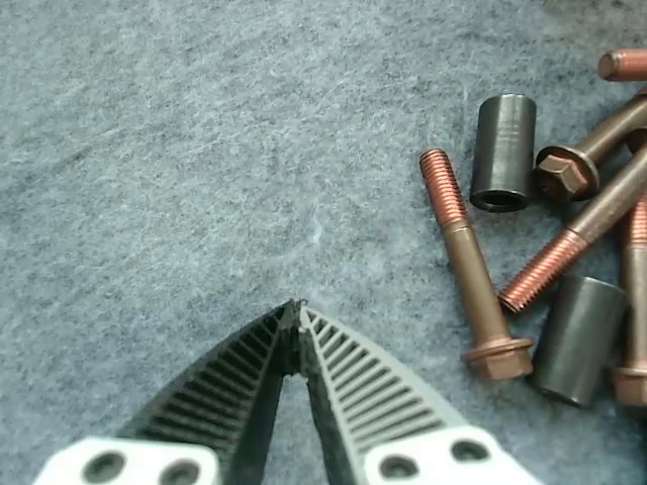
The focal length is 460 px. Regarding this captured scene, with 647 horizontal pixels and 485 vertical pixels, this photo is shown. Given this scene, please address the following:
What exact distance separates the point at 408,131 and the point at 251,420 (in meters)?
0.111

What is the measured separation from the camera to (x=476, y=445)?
0.251 feet

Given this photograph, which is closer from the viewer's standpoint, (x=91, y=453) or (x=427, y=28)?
(x=91, y=453)

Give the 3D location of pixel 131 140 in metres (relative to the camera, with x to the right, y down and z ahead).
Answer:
(-0.071, -0.037, 0.169)

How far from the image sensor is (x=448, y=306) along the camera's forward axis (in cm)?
14.3

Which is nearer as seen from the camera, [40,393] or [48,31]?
[40,393]

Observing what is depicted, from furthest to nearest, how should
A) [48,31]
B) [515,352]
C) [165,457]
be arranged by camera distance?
[48,31] → [515,352] → [165,457]

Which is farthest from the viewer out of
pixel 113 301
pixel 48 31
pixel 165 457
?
pixel 48 31

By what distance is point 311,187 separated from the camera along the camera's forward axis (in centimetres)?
15.7

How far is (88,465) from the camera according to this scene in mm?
71

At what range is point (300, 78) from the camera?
0.170 meters

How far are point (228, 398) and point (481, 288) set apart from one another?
0.261 ft

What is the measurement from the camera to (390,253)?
0.489 feet

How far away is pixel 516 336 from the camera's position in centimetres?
13.9

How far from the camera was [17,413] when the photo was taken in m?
0.145

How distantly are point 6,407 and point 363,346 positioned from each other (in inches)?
4.77

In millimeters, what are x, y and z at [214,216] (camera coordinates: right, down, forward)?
(-38, -9, 157)

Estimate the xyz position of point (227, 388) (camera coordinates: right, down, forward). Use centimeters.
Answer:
(-2.0, 3.0, 9.5)

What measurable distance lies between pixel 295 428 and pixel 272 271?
0.049 metres

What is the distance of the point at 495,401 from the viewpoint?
13.4cm

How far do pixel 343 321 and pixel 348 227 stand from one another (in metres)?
0.031

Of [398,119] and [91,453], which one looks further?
[398,119]
